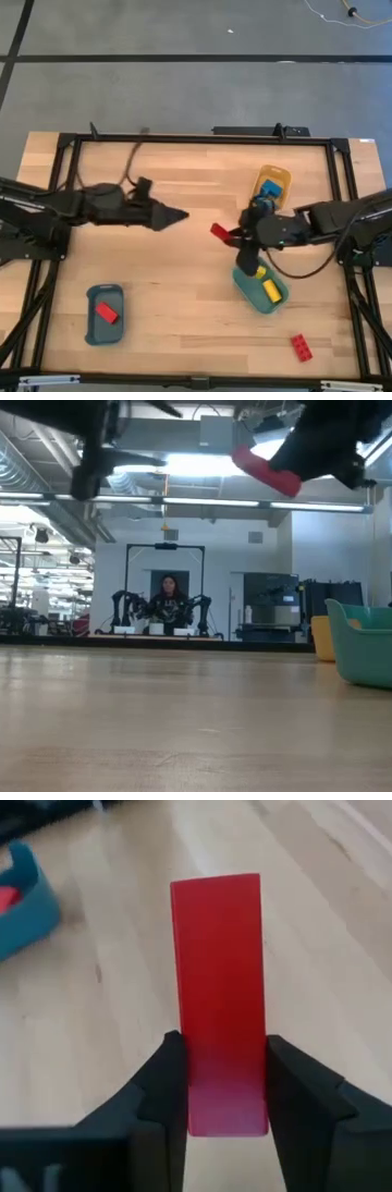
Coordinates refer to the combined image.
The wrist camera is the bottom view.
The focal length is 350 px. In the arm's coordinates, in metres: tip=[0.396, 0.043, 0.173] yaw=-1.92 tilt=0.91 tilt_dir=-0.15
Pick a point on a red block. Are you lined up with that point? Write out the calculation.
Red block: pixel (218, 996)
Going straight down, the gripper lands at: (221, 1054)
Offset right in the image ≈ 0.002 m
Offset up in the image ≈ 0.009 m
Image right, in the arm's axes = (cos(yaw), sin(yaw)) = (cos(-1.92), sin(-1.92)) = (-0.342, -0.940)
Image up, in the arm's axes = (-sin(yaw), cos(yaw)) = (0.940, -0.342)
Move = offset right × image right + offset up × image up = 0.002 × (-0.342, -0.940) + 0.009 × (0.940, -0.342) = (0.008, -0.005) m
New position = tip + move = (0.396, 0.043) + (0.008, -0.005) = (0.404, 0.038) m
Length of the move = √(0.008² + (-0.005)²) = 0.009 m
Lined up (within 0.02 m)? 0.009 < 0.02, so yes
